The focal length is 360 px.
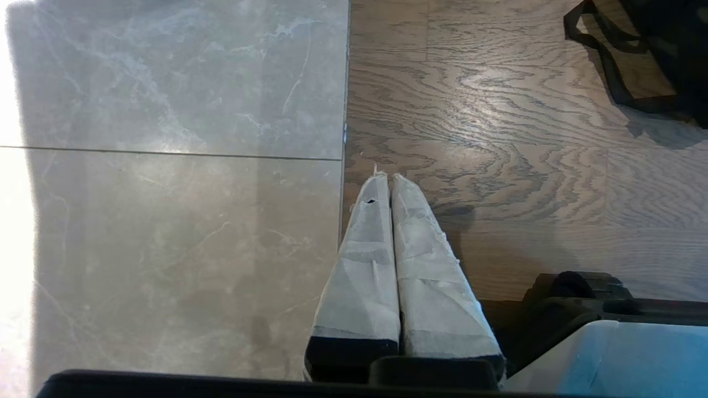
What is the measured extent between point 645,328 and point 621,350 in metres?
0.03

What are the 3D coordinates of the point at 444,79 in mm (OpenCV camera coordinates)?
(136, -205, 578)

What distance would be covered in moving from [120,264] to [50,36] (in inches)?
15.75

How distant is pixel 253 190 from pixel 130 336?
0.34 m

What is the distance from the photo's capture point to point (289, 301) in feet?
1.93

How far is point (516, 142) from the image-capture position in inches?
22.85

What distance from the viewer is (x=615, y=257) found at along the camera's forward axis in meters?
0.59

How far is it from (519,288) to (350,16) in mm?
528

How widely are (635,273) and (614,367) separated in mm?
326

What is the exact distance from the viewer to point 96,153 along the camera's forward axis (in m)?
0.59

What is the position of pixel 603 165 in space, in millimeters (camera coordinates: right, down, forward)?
(395, -64, 580)

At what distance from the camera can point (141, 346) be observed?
0.60 metres

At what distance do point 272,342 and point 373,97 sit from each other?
1.449 ft

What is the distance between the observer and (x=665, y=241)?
58.4 cm

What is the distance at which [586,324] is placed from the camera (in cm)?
33.7

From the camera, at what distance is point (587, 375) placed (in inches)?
13.48

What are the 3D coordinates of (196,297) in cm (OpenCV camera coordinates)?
(-27.7, 15.6, 59.3)

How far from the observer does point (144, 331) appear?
600mm
